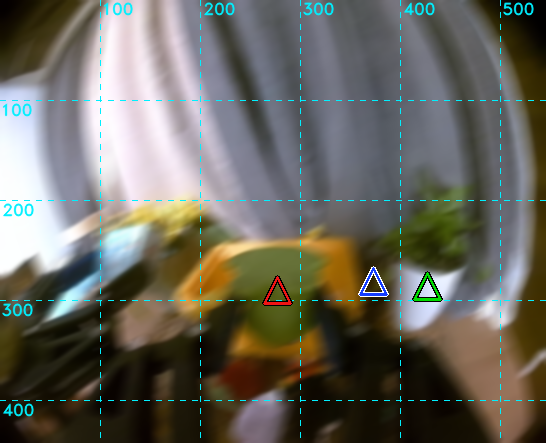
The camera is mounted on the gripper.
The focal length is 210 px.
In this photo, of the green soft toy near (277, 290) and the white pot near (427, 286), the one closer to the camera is the green soft toy.
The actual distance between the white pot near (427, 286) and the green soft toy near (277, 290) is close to 0.297 m.
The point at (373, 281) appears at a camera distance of 0.460 m.
